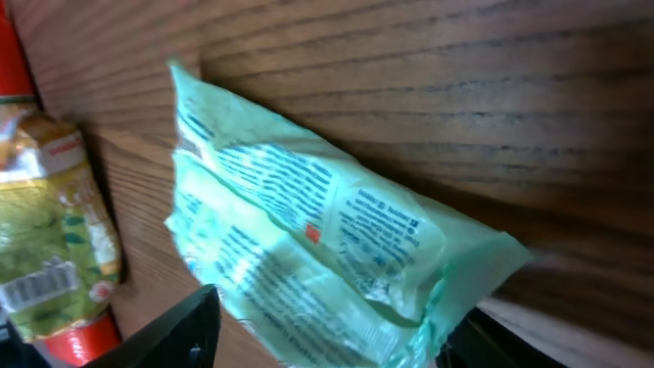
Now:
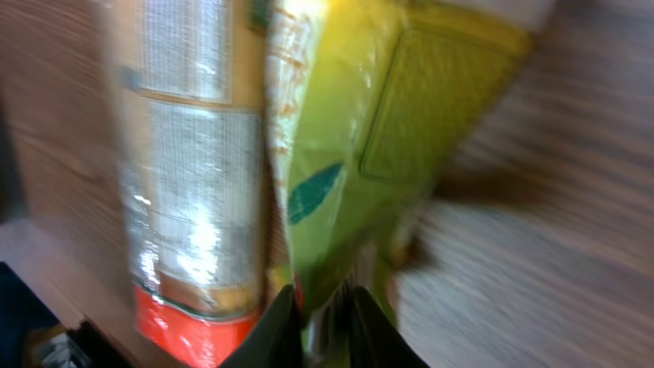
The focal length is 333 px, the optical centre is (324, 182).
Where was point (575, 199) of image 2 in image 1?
[150, 228]
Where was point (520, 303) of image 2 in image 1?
[164, 283]
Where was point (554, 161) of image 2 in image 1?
[139, 212]
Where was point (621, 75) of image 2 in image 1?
[134, 175]
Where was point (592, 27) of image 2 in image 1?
[122, 158]
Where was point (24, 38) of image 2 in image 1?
out of view
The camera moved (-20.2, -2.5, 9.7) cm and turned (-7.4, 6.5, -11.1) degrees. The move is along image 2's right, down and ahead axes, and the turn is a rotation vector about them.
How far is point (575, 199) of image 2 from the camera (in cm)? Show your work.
Same point in image 1: (150, 228)
Lens distortion: small
Corrected for the turn = (150, 228) rotated by (7.4, -6.5, 11.1) degrees = (98, 146)
Parallax in x = 98 - 575 = -477 px
Pixels from centre = 98 - 324 = -226 px
Depth = (focal length * move right - pixels from centre * move ahead) / parallax = (333 * (-20.2) - (-226) * 9.7) / (-477) = (-6726.6 - (-2192.2)) / (-477) = -4534.4 / (-477) = 9.5 cm
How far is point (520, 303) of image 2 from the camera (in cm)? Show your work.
Same point in image 1: (164, 283)
Lens distortion: small
Corrected for the turn = (164, 283) rotated by (7.4, -6.5, 11.1) degrees = (106, 206)
Parallax in x = 106 - 520 = -414 px
Pixels from centre = 106 - 324 = -218 px
Depth = (focal length * move right - pixels from centre * move ahead) / parallax = (333 * (-20.2) - (-218) * 9.7) / (-414) = (-6726.6 - (-2114.6)) / (-414) = -4612 / (-414) = 11.1 cm
